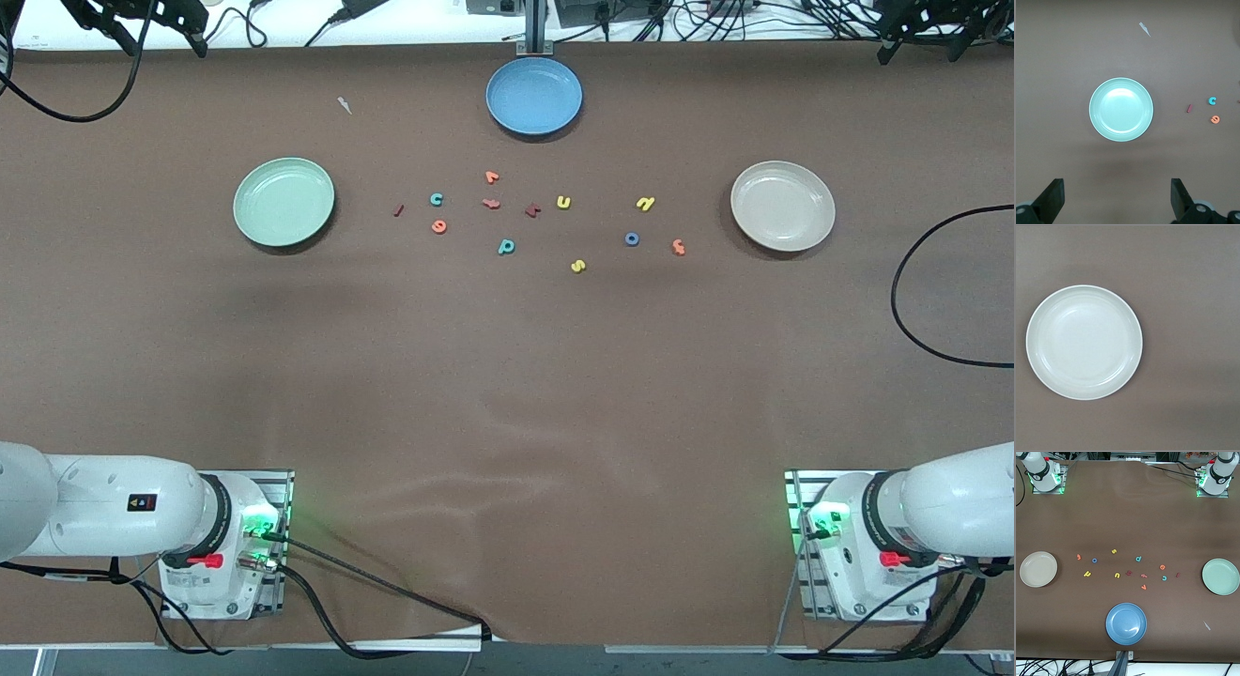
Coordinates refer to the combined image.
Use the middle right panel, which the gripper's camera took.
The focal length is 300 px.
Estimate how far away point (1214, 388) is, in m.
0.544
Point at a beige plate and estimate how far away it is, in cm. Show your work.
Location: (1083, 342)
Edges: (1025, 342), (1143, 342)
Span in the image = 1143 − 1025 = 118 px
Actual span ≈ 20.0 cm
Distance from the camera = focal length × actual span ÷ span in the image = 300 × 20.0 ÷ 118 = 50.8 cm
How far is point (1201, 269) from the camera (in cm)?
51.0
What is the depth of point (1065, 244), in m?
0.507
